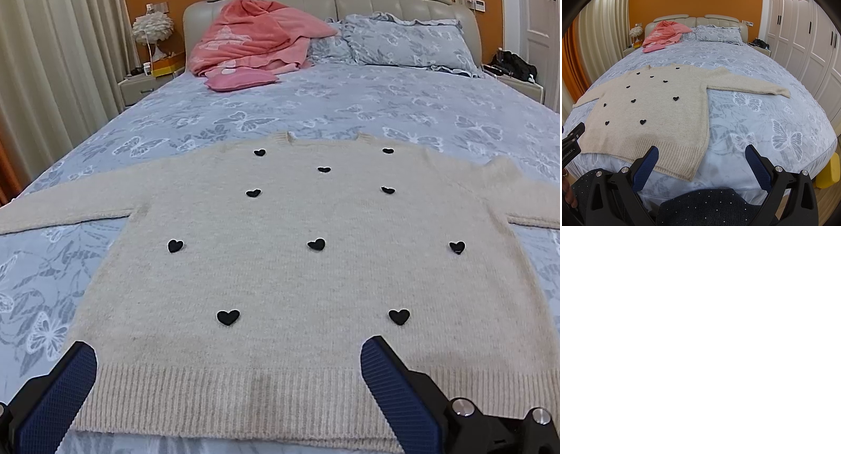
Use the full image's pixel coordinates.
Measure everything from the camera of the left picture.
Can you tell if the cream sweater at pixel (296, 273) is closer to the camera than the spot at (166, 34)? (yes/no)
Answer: yes
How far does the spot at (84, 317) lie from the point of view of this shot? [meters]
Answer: 0.279
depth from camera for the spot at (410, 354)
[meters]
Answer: 0.237
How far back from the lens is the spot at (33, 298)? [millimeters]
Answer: 307
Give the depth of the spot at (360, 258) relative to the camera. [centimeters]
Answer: 33.1
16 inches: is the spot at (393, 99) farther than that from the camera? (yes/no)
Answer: yes
